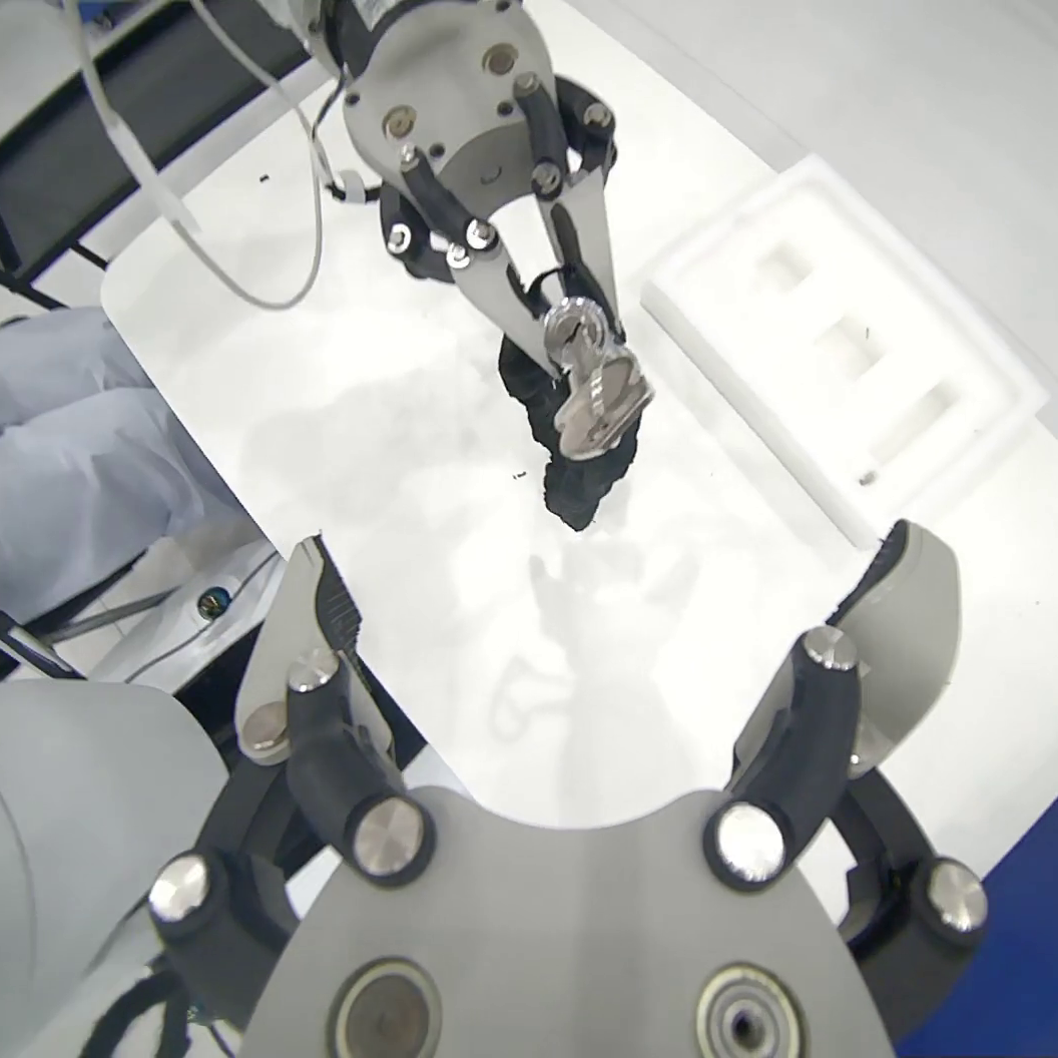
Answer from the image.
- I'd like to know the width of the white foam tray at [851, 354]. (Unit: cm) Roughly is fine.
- 21 cm
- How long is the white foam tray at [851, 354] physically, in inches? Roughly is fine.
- 12 in
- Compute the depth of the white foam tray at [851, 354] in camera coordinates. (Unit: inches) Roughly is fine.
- 16 in
